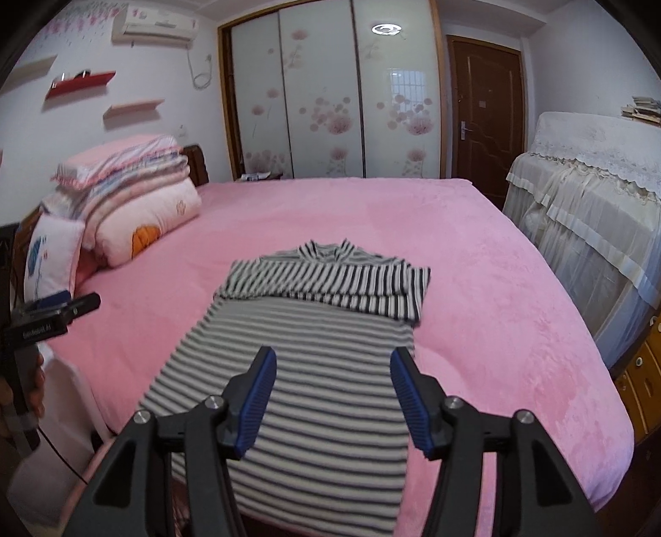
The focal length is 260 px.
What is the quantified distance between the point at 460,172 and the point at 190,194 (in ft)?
8.344

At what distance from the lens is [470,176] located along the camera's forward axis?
2.396m

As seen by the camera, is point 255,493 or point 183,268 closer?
point 255,493

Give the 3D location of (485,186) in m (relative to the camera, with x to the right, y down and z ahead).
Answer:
(1.701, -0.934, 2.384)

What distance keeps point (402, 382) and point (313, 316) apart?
0.375m

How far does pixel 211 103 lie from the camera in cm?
187.2

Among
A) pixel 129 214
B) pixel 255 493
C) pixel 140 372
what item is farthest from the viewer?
pixel 129 214

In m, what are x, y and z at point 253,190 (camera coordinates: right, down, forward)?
(-0.486, -0.501, 1.549)

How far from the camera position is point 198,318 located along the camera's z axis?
0.482 m

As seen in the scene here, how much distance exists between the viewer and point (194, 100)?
166.5cm

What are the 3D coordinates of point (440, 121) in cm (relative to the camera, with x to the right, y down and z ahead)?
(89.3, -122.6, 175.3)

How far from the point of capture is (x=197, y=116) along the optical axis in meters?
1.757

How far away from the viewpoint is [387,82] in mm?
1691

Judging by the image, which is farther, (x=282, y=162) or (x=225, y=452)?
(x=282, y=162)

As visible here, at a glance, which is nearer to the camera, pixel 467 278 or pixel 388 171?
pixel 467 278

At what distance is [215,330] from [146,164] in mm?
884

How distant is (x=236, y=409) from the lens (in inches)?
2.79

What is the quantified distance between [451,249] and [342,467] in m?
0.588

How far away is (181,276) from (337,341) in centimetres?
50.7

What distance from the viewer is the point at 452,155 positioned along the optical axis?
7.668ft

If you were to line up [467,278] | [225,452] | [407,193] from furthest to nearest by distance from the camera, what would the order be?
[407,193], [467,278], [225,452]

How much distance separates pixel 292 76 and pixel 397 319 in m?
2.333

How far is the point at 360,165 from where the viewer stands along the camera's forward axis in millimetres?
2138
